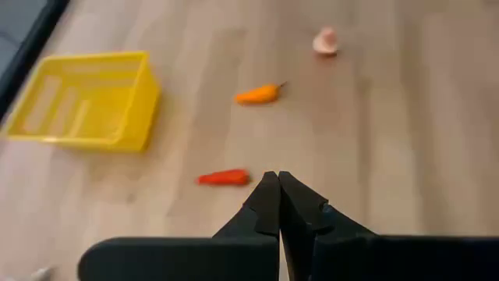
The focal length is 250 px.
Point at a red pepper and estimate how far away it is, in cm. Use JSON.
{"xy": [231, 176], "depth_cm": 25.5}
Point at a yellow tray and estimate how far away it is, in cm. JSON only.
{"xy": [86, 105], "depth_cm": 34.3}
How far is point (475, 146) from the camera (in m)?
0.235
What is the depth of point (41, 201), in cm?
29.6
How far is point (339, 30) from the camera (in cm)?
31.8
